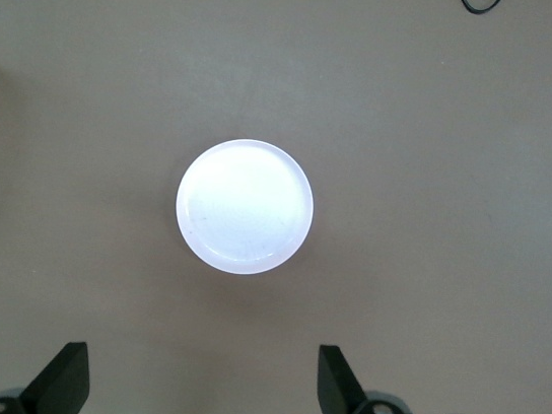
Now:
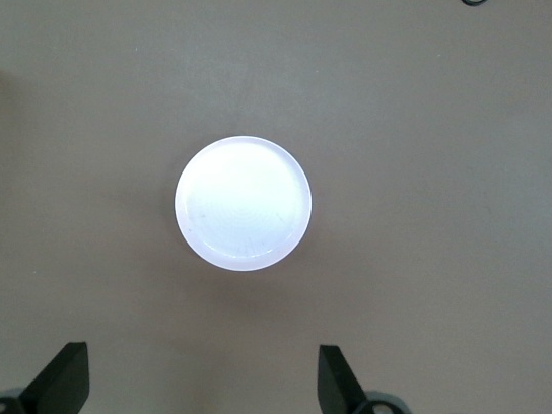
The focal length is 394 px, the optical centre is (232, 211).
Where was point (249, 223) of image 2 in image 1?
[250, 226]
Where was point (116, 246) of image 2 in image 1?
[116, 246]
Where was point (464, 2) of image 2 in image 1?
[468, 10]
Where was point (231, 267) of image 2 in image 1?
[232, 270]
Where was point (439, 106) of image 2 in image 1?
[442, 113]
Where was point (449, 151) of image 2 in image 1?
[451, 158]
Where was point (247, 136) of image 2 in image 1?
[249, 139]
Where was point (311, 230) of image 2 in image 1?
[312, 235]
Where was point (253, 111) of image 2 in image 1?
[256, 114]
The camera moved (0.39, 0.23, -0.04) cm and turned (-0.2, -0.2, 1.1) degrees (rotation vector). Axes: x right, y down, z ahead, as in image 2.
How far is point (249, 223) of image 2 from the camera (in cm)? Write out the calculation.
In image 1: (250, 226)
Lens distortion: small
Corrected for the turn = (250, 226) rotated by (0.2, 0.2, -1.1) degrees = (252, 224)
Disparity in x = 252 - 249 = 3 px, too small to triangulate
Estimated depth ≈ 55.0 cm
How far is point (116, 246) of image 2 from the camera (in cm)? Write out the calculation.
In image 1: (116, 246)
Lens distortion: small
Corrected for the turn = (116, 246) rotated by (0.2, 0.2, -1.1) degrees = (118, 247)
Disparity in x = 118 - 116 = 2 px, too small to triangulate
Estimated depth ≈ 56.5 cm
